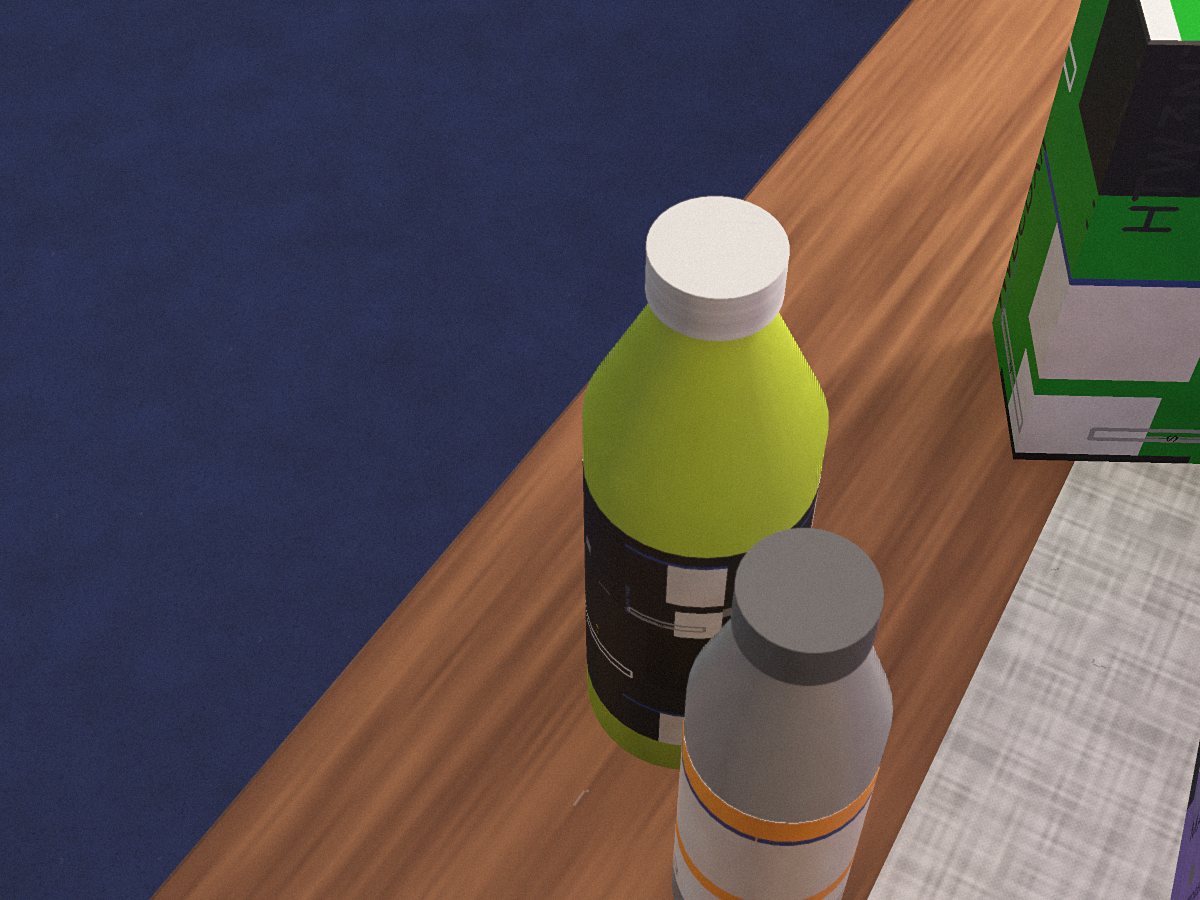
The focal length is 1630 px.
The spot at (x=1030, y=396) and the bottle at pixel (x=783, y=726) are 8.2 in apart.
The z-distance from the camera to the bottle at pixel (x=783, y=726) is 13.4 in.
The range from the camera to the spot at (x=825, y=792) is 13.9 in.
From where the picture was taken, the spot at (x=663, y=748) is about 18.1 in away.
The spot at (x=851, y=536) appears at a camera distance of 20.4 in.
The spot at (x=1030, y=396) is at a depth of 20.1 in.
